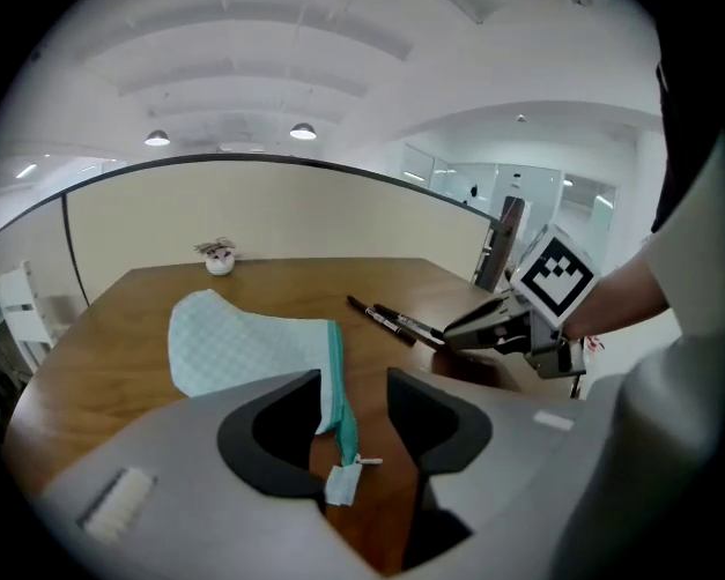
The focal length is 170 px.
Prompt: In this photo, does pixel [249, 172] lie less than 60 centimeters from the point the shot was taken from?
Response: yes

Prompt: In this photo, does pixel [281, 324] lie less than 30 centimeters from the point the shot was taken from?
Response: yes

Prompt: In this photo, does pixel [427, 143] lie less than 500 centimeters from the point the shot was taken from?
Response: yes

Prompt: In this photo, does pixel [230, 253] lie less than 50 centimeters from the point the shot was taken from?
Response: yes

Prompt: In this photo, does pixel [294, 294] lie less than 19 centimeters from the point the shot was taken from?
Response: no

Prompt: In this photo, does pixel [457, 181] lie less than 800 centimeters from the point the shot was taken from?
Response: yes

